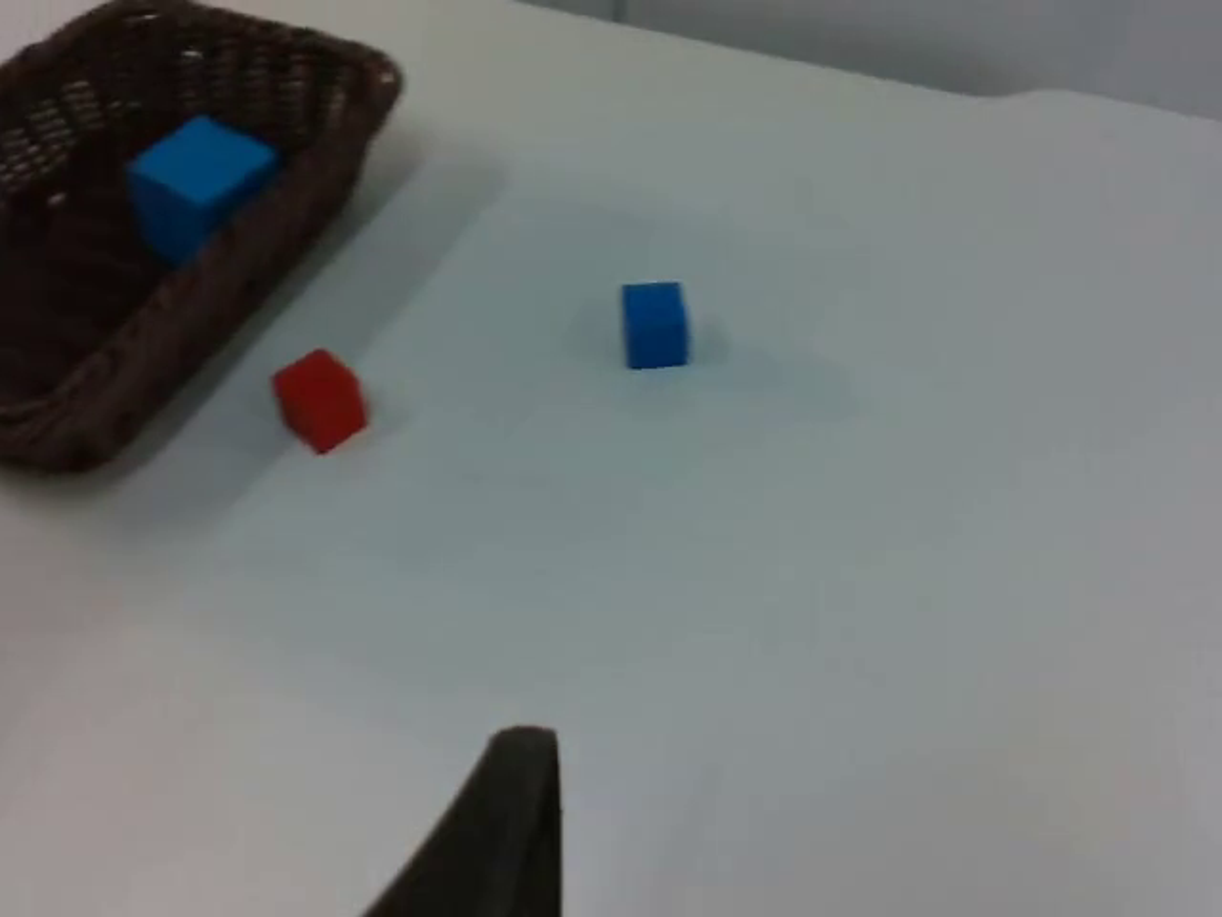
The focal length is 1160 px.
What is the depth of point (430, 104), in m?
0.699
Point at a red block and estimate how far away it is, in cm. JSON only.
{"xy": [317, 402], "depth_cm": 50.0}
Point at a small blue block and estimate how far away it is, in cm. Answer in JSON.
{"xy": [653, 325], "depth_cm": 53.3}
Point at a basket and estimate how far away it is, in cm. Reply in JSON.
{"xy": [361, 92], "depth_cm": 60.5}
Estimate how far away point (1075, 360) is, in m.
0.553
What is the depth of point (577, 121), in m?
0.686
